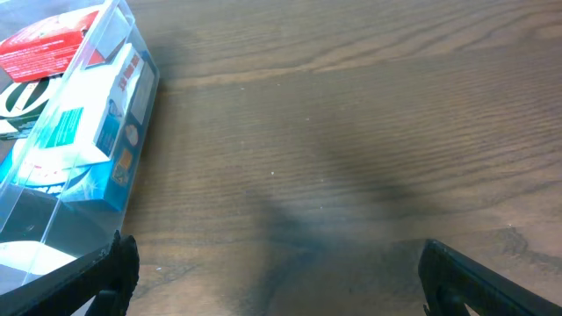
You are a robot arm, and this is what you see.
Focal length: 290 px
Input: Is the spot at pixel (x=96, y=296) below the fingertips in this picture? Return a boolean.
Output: true
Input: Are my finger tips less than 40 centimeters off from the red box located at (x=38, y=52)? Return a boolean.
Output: true
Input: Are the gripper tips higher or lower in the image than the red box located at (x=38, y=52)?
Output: lower
